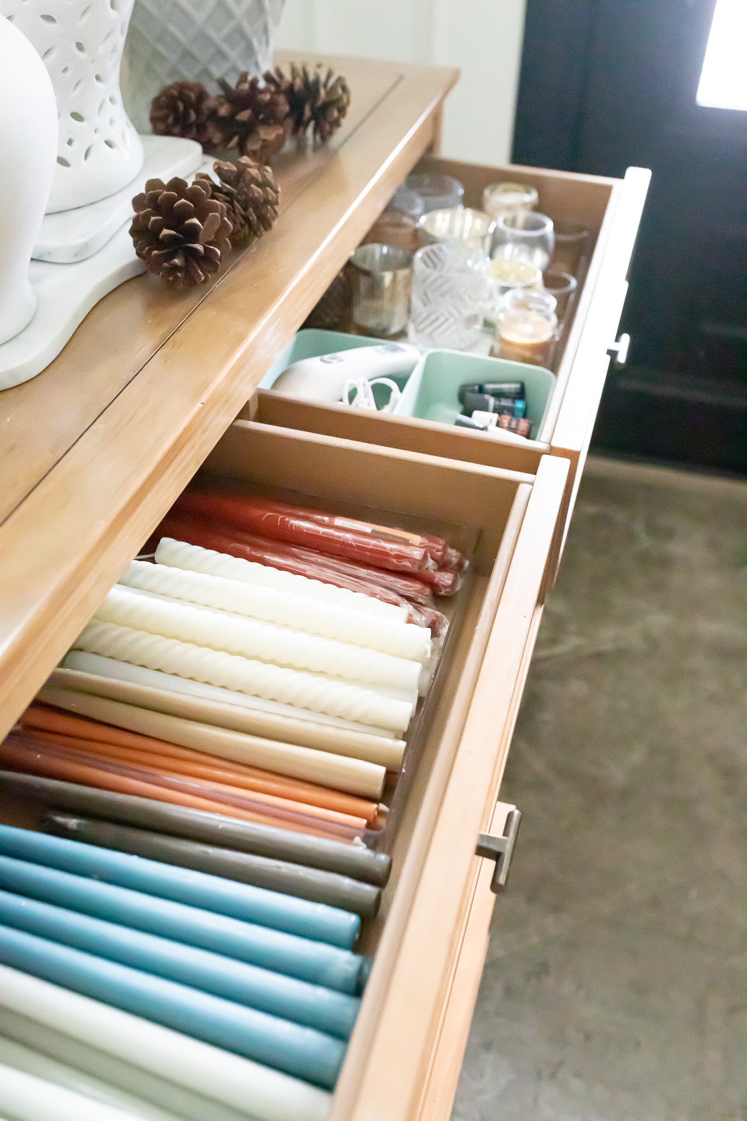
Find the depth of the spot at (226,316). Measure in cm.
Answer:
82.8 cm
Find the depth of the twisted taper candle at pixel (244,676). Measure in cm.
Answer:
80.6 cm
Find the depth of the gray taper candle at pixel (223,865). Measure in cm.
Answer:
72.8 cm
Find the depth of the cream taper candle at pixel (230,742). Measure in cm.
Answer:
77.8 cm
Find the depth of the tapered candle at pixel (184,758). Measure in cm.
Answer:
78.1 cm
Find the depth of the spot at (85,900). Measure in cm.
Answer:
71.2 cm
